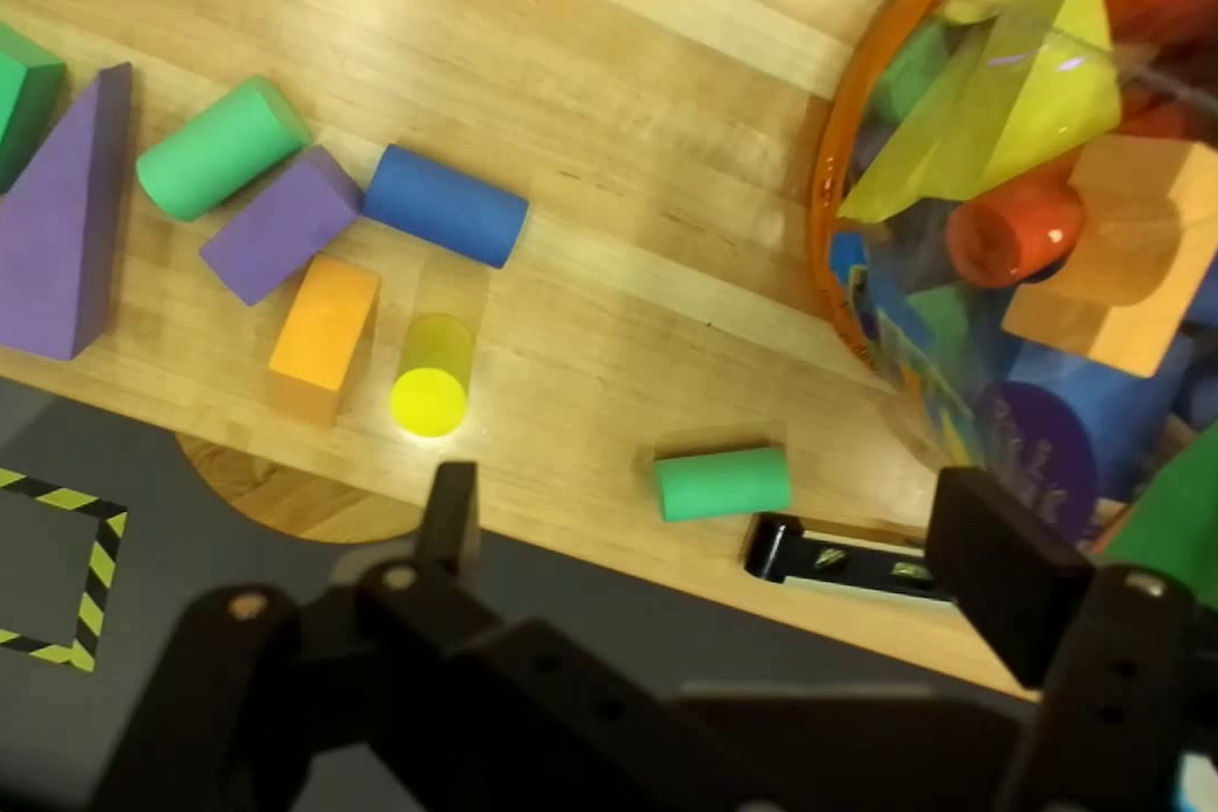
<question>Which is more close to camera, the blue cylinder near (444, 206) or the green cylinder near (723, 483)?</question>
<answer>the blue cylinder</answer>
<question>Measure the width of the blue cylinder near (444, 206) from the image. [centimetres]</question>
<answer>~3.6 cm</answer>
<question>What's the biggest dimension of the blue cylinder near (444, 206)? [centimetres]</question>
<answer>~7.3 cm</answer>
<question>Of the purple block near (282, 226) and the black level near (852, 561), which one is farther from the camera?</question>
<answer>the black level</answer>
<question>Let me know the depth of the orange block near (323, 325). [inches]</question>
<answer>~16.8 in</answer>
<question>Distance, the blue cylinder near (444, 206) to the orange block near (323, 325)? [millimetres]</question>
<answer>~92 mm</answer>
